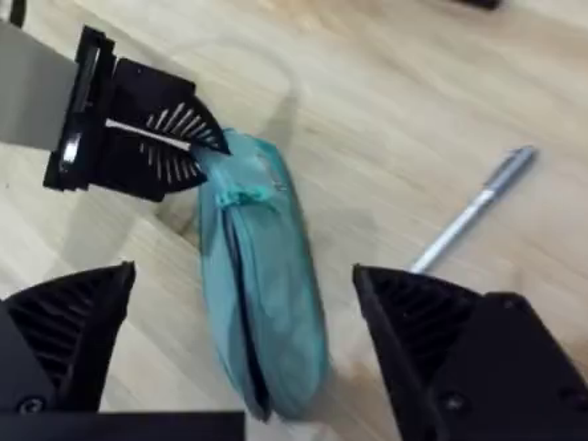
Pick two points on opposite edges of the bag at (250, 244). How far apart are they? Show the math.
Real size ≈ 22.3 cm
Edge pixels: (225, 130), (288, 417)
Size in the image = √((288 - 225)² + (417 - 130)²) = 294 px
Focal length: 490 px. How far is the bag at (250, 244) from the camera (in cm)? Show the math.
Distance = focal length × real size / size in the image = 490 × 22.3 / 294 = 37.2 cm
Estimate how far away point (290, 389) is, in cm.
33.0
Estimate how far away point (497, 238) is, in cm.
36.5
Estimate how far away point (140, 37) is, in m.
0.53
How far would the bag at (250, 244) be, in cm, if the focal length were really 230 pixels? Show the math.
Distance = focal length × real size / size in the image = 230 × 22.3 / 294 = 17.4 cm
